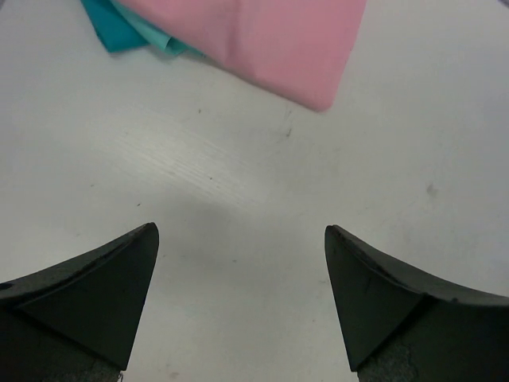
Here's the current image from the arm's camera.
sideways alignment to the pink cloth located at (289,47):
0.04 m to the right
the pink cloth located at (289,47) ahead of fingertips along the tool axis:
0.22 m
